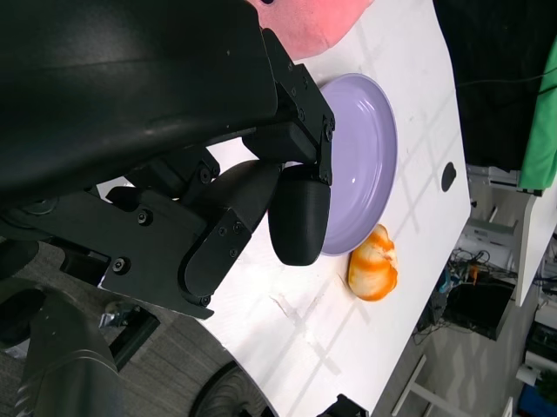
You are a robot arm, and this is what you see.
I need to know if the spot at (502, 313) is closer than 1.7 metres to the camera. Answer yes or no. No.
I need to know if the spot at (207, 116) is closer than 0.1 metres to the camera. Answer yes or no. Yes.
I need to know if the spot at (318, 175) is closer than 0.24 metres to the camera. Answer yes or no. Yes.
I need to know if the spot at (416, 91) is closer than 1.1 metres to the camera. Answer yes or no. Yes.
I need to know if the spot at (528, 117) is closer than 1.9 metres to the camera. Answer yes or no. Yes.
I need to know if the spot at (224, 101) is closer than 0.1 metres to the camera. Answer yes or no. Yes.
